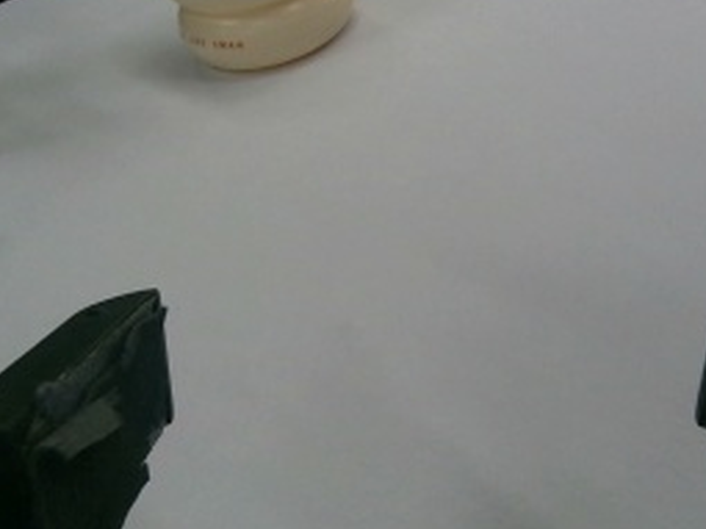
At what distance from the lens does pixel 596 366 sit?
0.165 meters

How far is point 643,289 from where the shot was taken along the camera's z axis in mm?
180

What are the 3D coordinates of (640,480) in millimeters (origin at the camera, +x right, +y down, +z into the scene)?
(70, 53, 141)

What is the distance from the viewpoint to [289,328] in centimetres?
20.1

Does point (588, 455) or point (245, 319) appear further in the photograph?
point (245, 319)

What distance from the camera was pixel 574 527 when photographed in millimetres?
137

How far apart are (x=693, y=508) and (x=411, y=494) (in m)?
0.067

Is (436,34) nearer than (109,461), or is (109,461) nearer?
(109,461)

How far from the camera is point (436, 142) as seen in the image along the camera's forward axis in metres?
0.256

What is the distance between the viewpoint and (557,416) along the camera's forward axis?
15.8 centimetres

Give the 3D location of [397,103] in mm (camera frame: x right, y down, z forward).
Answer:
(21, -75, 285)

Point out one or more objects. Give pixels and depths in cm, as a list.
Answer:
- holder [256,9]: 31.2 cm

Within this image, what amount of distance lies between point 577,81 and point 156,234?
0.194 m

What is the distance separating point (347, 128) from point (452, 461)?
0.170m

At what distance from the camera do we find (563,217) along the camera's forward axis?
0.686ft

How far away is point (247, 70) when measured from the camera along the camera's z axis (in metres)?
0.336

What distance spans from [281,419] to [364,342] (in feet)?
0.116
